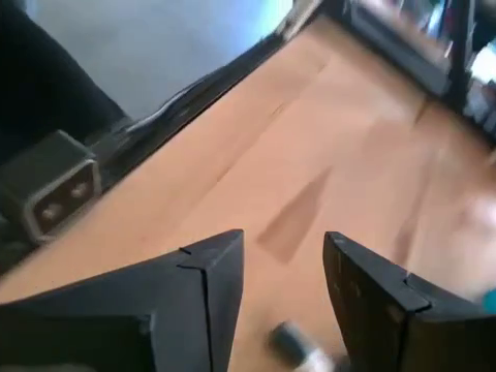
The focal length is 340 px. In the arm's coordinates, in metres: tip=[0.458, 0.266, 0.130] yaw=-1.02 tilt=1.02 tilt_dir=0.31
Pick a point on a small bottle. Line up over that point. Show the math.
Small bottle: at (288, 338)
Spot straight below the gripper: (197, 328)
Error right in the picture ~ 0.055 m
Error up in the picture ~ -0.004 m
Picture right, in the arm's axes = (cos(yaw), sin(yaw)) = (cos(-1.02), sin(-1.02)) = (0.523, -0.852)
Picture up, in the arm's axes = (-sin(yaw), cos(yaw)) = (0.852, 0.523)
Move = error right * picture right + error up * picture up = 0.055 * (0.523, -0.852) + (-0.004) * (0.852, 0.523) = (0.025, -0.049) m
Target = tip + move = (0.458, 0.266) + (0.025, -0.049) = (0.483, 0.217) m
Length of the move = sqrt(0.025**2 + (-0.049)**2) = 0.055 m
Lined up before the move (within 0.02 m)? 0.055 >= 0.02, so no
